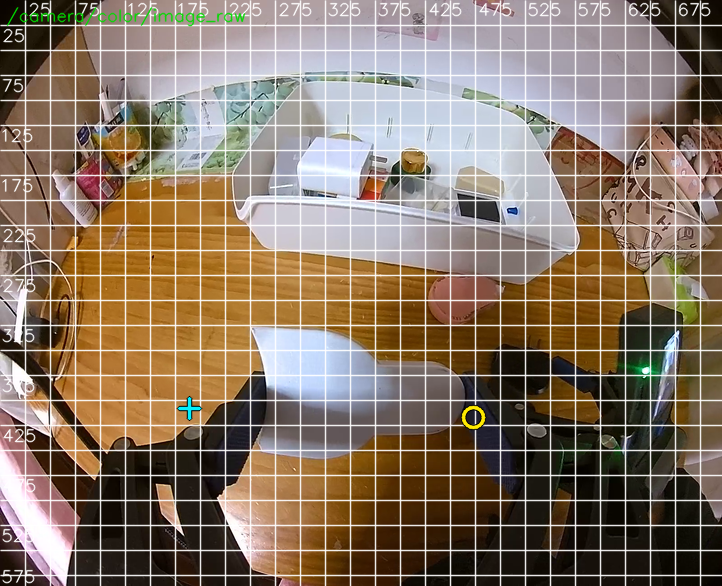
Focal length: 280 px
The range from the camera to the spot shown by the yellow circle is 92 mm.
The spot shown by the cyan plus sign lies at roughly 204 mm from the camera.
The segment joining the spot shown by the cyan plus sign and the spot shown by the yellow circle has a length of 235 mm.
